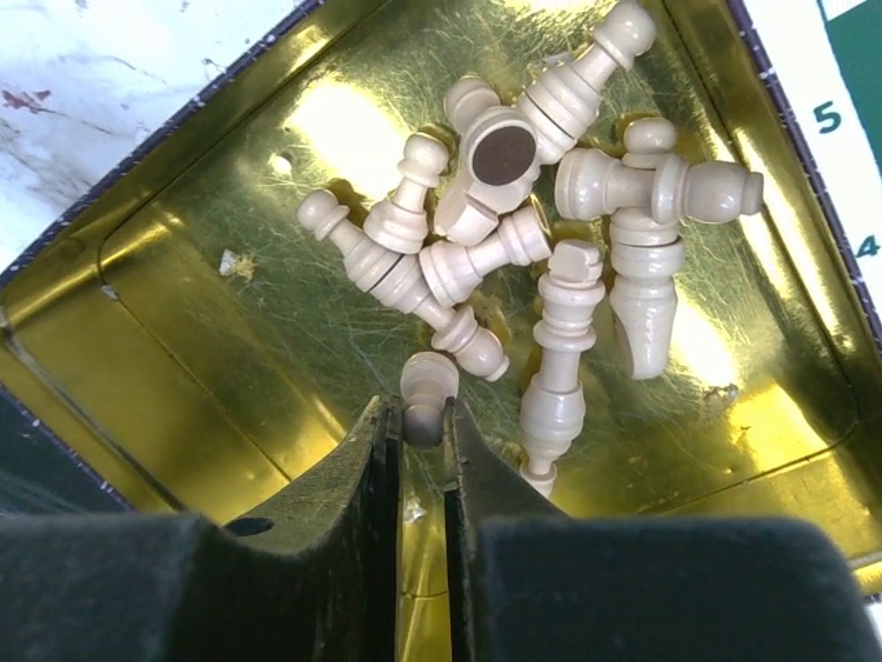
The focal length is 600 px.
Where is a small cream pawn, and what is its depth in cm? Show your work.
Position in the image: (396, 226)
Endpoints: (386, 248), (439, 142)
Size in the image = √((439 - 386)² + (248 - 142)²) = 119 px
Real size ≈ 2.8 cm
Depth = focal length · real size / size in the image = 600 · 2.8 / 119 = 14.1 cm
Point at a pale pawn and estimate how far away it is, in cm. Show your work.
Position in the image: (383, 272)
Endpoints: (301, 203), (506, 367)
Size in the image = √((506 - 301)² + (367 - 203)²) = 263 px
Real size ≈ 6.9 cm
Depth = focal length · real size / size in the image = 600 · 6.9 / 263 = 15.7 cm
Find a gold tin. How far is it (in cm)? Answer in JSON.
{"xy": [196, 368], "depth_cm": 19.1}
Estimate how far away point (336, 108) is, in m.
0.15
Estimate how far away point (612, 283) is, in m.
0.15
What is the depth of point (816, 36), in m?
0.13
